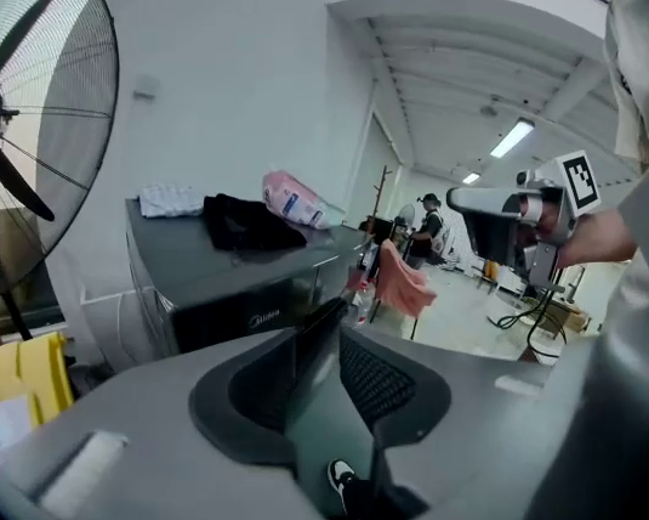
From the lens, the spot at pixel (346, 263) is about 382 mm away.
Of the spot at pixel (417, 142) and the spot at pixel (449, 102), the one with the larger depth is the spot at pixel (417, 142).
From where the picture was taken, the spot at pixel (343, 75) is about 1085 mm away.
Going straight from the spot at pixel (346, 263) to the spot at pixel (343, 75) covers 1679 mm.
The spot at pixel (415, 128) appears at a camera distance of 2768 mm.
